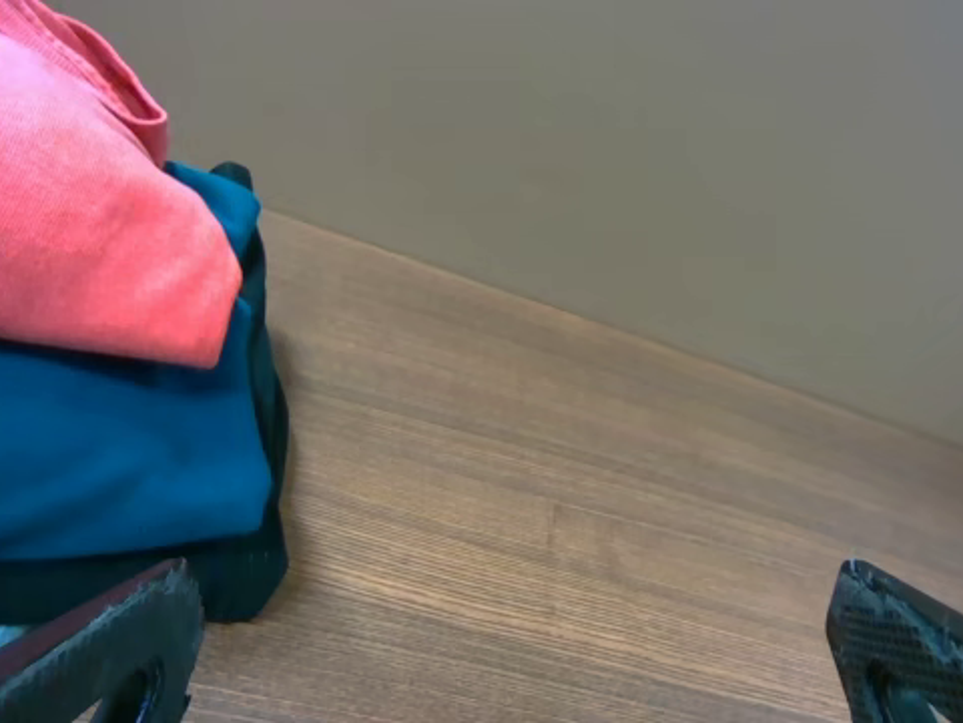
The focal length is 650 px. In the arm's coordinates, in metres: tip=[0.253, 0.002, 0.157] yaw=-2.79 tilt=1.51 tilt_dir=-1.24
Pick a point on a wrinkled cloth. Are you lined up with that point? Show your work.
Wrinkled cloth: at (63, 452)
Spot straight below the gripper: below the image
Error right in the image ≈ -0.110 m
Error up in the image ≈ 0.082 m
Image right, in the arm's axes = (cos(yaw), sin(yaw)) = (cos(-2.79), sin(-2.79)) = (-0.939, -0.344)
Image up, in the arm's axes = (-sin(yaw), cos(yaw)) = (0.344, -0.939)
Move = error right × image right + error up × image up = -0.110 × (-0.939, -0.344) + 0.082 × (0.344, -0.939) = (0.131, -0.039) m
Target = tip + move = (0.253, 0.002) + (0.131, -0.039) = (0.384, -0.037) m
Distance to move = √(0.131² + (-0.039)²) = 0.137 m
Lined up (within 0.02 m)? 0.137 ≥ 0.02, so no
